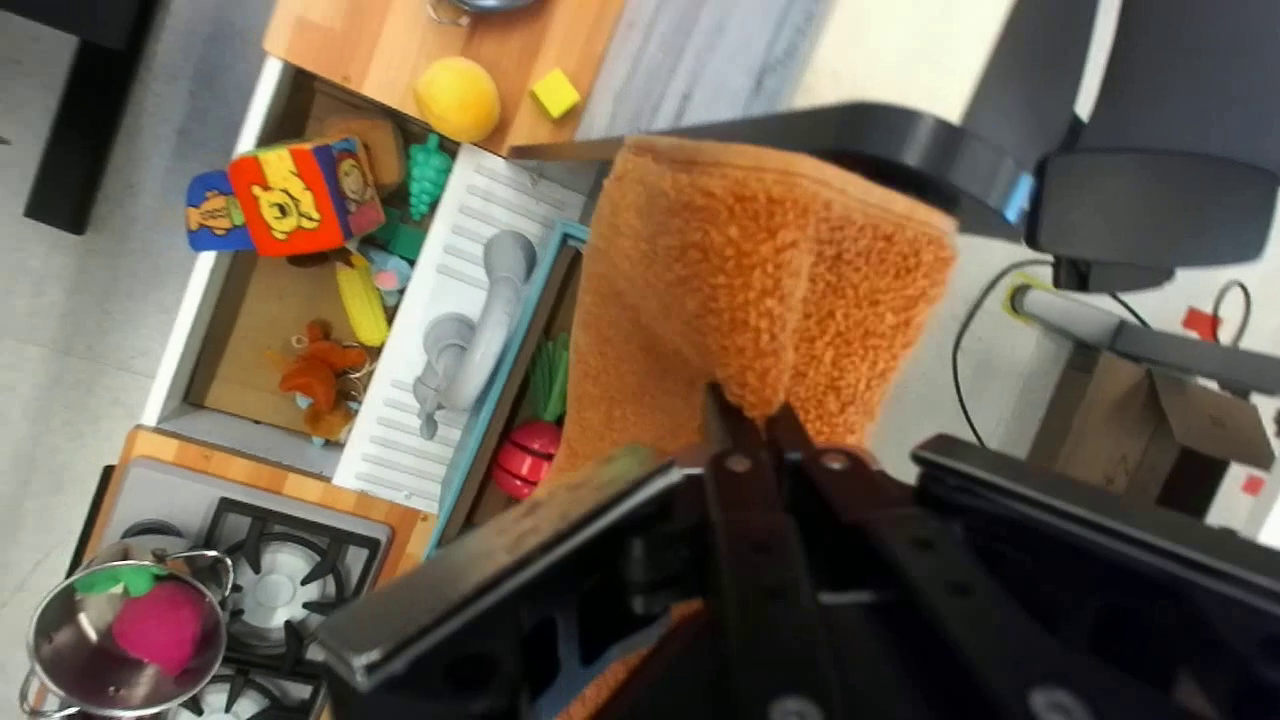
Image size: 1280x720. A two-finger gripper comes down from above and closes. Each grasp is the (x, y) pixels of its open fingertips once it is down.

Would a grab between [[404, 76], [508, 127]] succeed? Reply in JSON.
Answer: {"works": true}

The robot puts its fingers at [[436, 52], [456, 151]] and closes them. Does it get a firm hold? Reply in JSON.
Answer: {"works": true}

